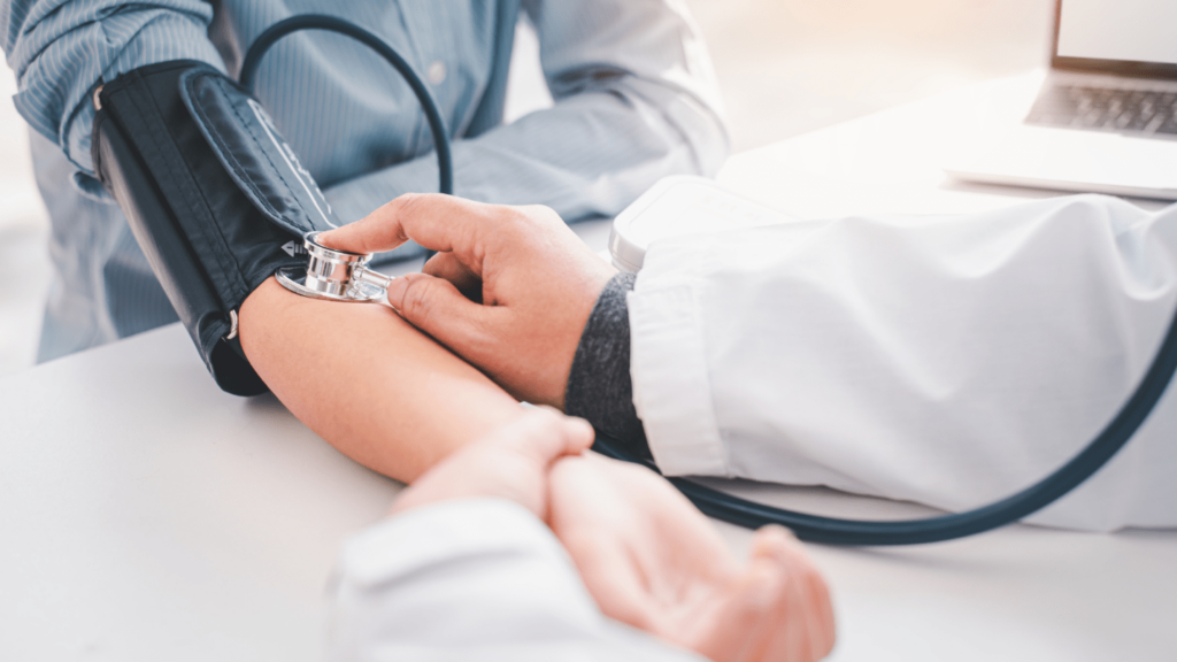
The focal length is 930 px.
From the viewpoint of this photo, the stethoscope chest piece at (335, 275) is 16.9 in away.
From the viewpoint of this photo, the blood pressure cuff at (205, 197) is 17.8 in away.
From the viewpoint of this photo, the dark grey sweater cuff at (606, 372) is 15.0 in away.
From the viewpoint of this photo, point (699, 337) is 14.1 in away.
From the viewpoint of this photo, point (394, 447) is 14.2 in away.
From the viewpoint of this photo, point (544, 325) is 15.4 in away.
